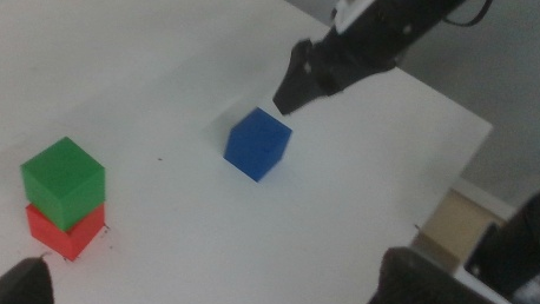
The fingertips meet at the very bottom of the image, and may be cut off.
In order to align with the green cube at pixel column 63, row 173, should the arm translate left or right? left
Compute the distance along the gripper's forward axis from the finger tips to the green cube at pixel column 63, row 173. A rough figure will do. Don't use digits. thirty centimetres
